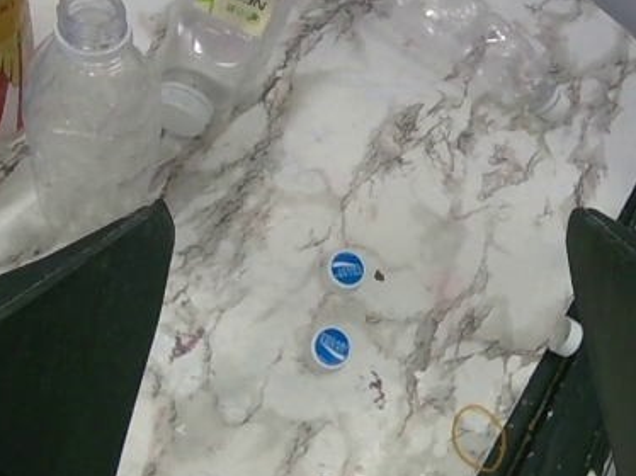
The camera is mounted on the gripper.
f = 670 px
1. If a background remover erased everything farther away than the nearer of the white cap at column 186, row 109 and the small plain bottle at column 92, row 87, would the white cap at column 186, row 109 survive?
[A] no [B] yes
[A] no
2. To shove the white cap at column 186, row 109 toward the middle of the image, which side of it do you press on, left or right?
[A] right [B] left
[B] left
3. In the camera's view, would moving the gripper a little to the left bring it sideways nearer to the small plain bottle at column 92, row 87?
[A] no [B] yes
[B] yes
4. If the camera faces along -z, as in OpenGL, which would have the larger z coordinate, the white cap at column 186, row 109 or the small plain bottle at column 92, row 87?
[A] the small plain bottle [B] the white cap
[A] the small plain bottle
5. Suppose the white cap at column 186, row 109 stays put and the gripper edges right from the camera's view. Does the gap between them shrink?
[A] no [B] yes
[A] no
